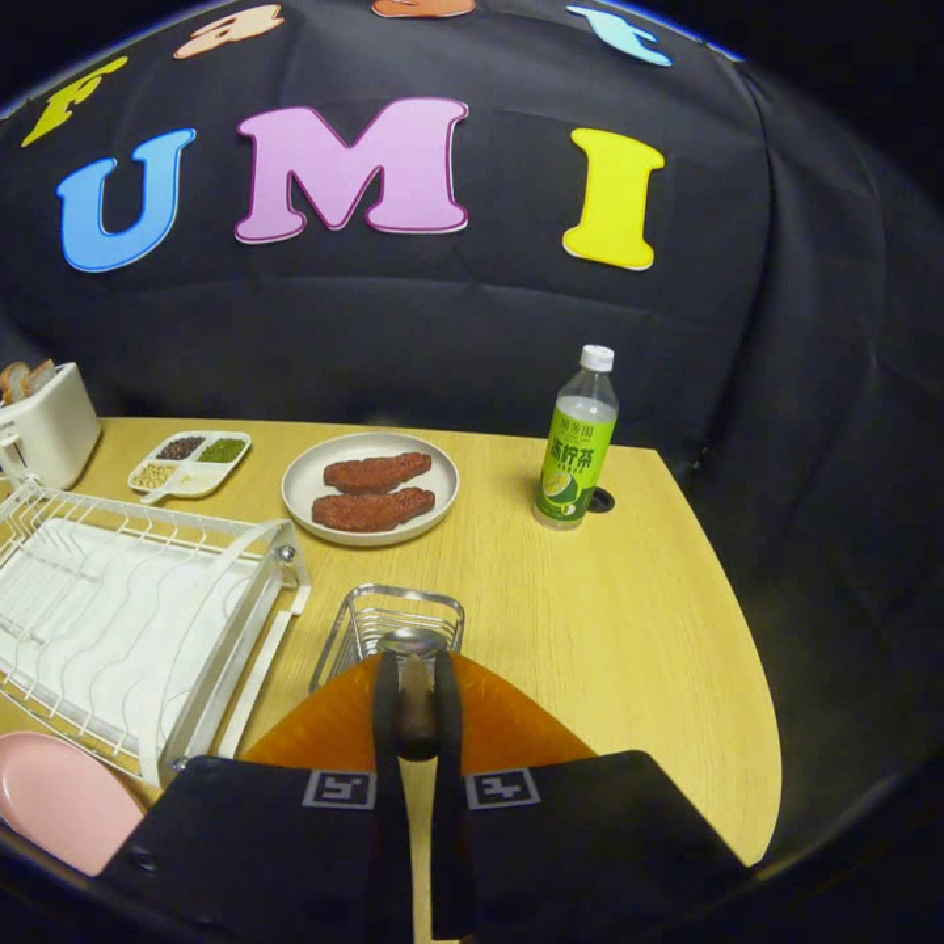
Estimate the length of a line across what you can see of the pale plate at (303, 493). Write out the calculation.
Actual span ≈ 19.9 cm
Opposite edges: (282, 489), (458, 489)
Span in pixels = 458 - 282 = 176 px
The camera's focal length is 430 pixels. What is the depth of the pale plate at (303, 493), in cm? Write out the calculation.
Depth = focal length × actual span / span in pixels = 430 × 19.9 / 176 = 48.6 cm
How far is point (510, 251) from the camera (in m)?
0.51
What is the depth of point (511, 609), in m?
0.35
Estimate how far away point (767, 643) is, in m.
0.58
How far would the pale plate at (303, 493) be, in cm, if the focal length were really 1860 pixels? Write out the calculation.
Depth = focal length × actual span / span in pixels = 1860 × 19.9 / 176 = 210.3 cm
